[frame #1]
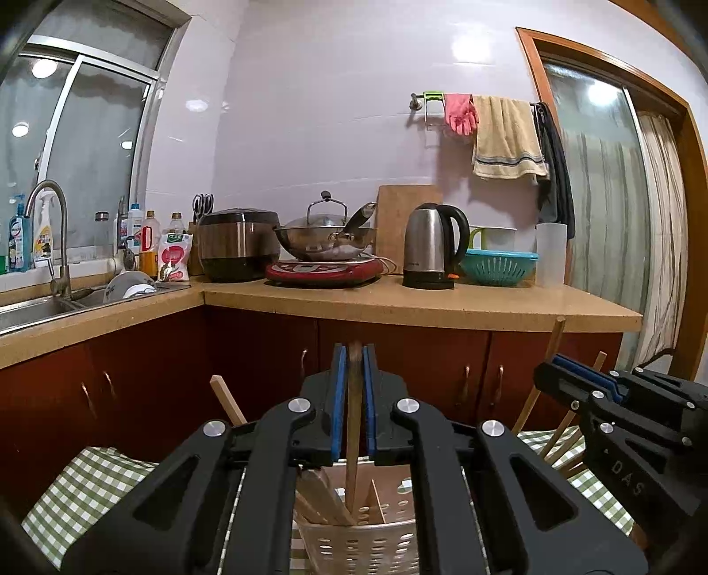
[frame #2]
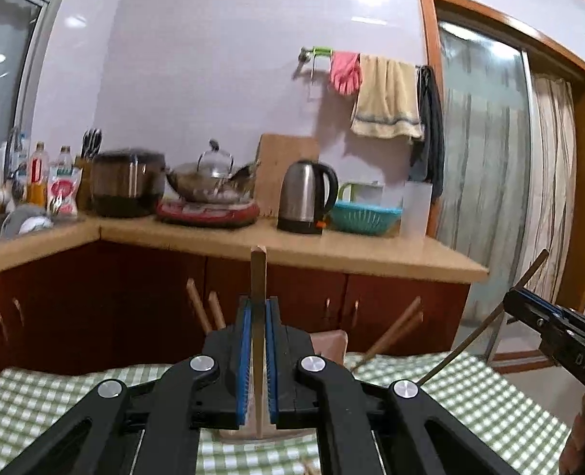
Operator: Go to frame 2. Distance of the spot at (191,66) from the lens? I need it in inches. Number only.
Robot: 47.7
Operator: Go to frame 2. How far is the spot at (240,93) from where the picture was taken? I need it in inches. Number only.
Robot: 48.3
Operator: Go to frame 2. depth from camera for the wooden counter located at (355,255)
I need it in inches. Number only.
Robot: 29.1
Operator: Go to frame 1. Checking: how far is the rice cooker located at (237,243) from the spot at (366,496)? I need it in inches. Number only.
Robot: 31.5
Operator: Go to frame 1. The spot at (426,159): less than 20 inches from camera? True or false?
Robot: False
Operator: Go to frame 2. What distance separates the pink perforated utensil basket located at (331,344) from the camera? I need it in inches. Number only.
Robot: 16.5
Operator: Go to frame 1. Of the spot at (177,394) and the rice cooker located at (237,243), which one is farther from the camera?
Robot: rice cooker located at (237,243)
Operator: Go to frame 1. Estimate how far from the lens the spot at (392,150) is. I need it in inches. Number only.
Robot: 41.2
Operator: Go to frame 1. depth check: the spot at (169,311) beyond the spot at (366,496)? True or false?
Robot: True
